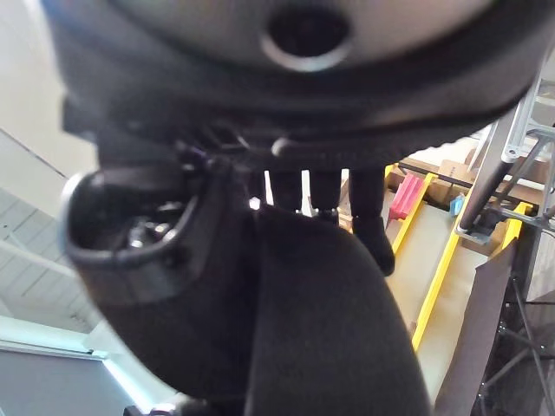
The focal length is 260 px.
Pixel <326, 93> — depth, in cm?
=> 5.0 centimeters.
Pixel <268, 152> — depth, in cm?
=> 6.5 centimeters.
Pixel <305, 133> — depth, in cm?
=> 5.8 centimeters.
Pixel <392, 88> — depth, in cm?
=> 5.0 centimeters.
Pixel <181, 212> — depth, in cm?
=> 5.4 centimeters.
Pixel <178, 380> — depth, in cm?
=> 6.4 centimeters.
